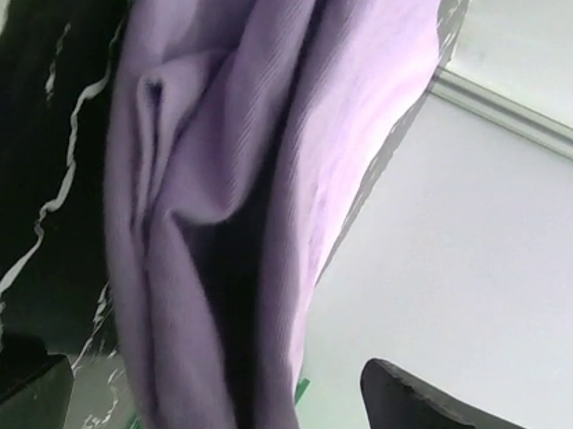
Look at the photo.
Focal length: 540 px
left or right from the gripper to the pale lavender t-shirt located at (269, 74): right
